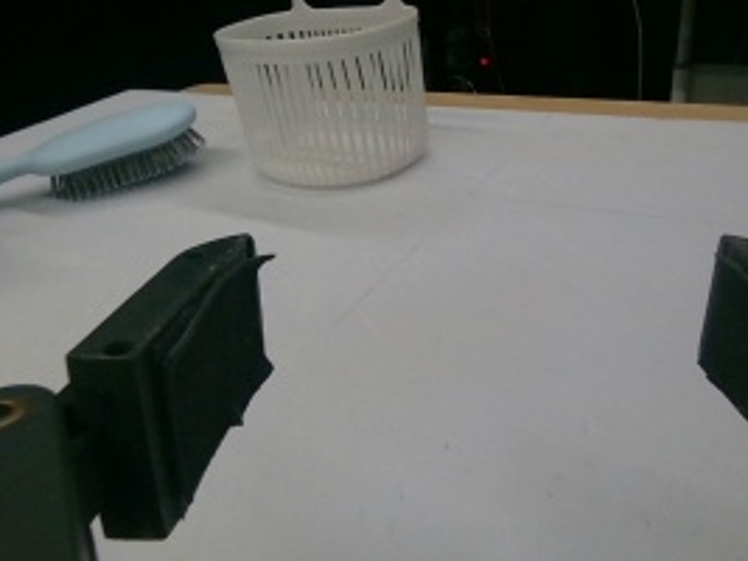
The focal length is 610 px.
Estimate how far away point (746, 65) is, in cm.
147.7
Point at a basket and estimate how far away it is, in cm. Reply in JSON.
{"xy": [320, 63], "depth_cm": 34.0}
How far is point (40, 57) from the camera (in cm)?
120.3
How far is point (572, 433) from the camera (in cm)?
19.9
